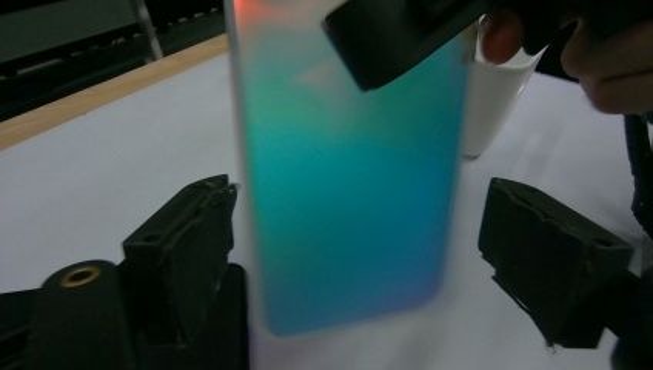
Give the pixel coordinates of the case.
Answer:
[354, 178]

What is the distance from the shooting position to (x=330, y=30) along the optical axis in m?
0.086

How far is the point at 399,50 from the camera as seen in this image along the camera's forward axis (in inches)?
3.34

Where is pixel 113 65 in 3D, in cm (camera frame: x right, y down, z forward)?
(-115.3, -64.8, 179.3)

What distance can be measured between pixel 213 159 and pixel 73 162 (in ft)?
0.422

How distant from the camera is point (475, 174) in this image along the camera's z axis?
0.989ft

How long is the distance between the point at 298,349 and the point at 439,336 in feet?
0.280

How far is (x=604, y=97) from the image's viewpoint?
0.447 feet

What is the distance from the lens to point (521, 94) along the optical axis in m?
0.401

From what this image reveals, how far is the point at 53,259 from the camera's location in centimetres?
23.4

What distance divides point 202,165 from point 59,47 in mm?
1597

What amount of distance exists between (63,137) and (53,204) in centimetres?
9.7

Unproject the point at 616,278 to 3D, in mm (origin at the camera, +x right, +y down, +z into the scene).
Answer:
(50, 16, 57)

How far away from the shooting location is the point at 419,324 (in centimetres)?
20.6

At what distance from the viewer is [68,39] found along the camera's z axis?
1.404m

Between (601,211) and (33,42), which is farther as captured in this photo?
(33,42)

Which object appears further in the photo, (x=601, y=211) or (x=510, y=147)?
(x=510, y=147)

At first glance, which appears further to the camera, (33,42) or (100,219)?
(33,42)
